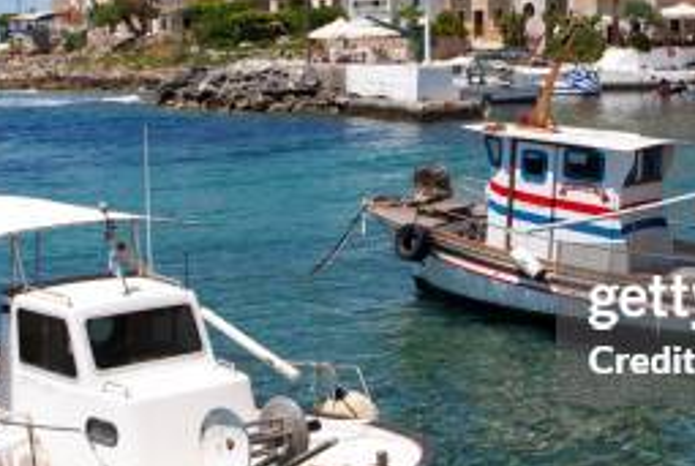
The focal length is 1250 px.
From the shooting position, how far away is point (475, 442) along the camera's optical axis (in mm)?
15045

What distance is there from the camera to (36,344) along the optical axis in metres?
12.0

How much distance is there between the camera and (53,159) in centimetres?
5062

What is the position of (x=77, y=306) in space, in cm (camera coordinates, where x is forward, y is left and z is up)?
(1162, 245, -66)

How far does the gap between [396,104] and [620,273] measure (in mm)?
43503

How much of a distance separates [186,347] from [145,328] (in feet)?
1.43

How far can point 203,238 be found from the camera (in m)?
30.0

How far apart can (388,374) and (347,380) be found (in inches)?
23.3

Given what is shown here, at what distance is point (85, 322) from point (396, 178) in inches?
1125

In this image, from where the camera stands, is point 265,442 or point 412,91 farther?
point 412,91

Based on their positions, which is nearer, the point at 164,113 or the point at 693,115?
the point at 693,115

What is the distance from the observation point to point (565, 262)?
20.1 metres

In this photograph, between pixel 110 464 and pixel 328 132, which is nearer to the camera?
pixel 110 464

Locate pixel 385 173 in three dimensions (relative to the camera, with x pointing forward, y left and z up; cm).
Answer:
(4127, -127, 199)

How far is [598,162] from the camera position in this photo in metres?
19.6

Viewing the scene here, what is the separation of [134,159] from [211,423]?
3924cm

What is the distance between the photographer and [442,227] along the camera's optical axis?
22.4 meters

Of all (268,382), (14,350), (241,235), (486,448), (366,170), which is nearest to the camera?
(14,350)

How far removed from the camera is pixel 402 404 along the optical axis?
1666cm

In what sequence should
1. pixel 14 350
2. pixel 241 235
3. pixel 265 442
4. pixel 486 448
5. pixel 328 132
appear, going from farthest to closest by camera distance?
pixel 328 132 → pixel 241 235 → pixel 486 448 → pixel 14 350 → pixel 265 442

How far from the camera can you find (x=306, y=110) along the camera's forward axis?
222 feet

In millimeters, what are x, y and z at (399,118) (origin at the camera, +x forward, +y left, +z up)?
(61478, -2559, 5646)

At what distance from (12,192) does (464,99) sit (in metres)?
29.4
